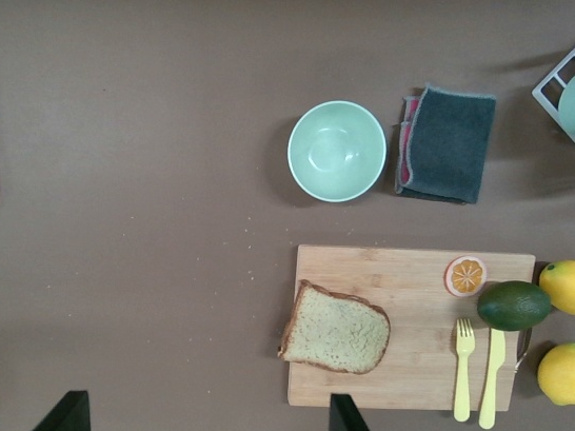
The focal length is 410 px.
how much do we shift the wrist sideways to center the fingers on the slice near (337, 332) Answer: 14.8 cm right.
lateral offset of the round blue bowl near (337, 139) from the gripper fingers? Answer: 14.0 cm right.
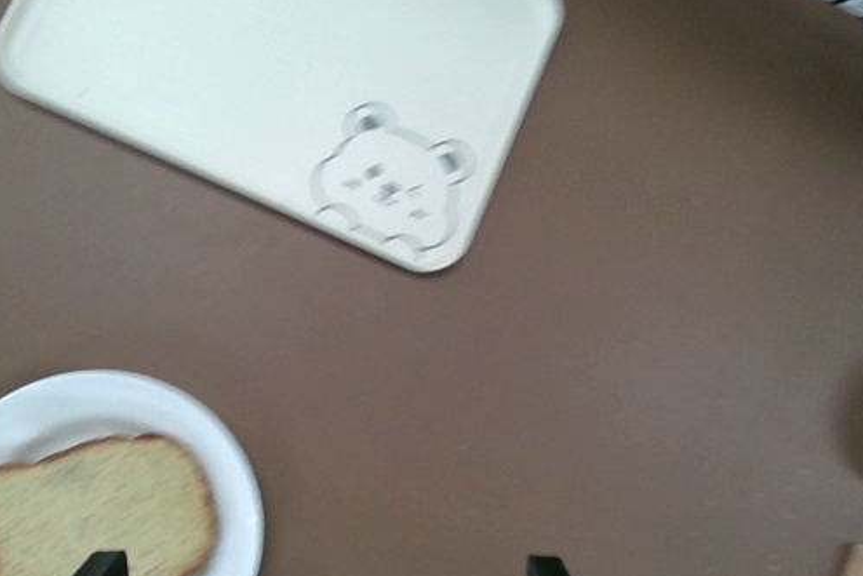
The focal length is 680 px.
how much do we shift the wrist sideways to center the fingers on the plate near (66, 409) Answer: 20.6 cm left.
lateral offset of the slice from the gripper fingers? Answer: 16.2 cm left.
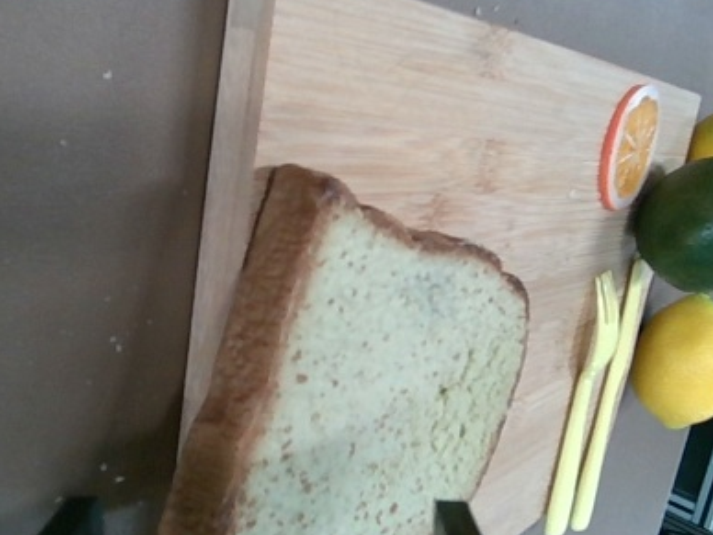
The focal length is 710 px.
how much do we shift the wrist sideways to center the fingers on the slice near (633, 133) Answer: 15.4 cm right.
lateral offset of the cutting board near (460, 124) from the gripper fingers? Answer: 5.6 cm right.
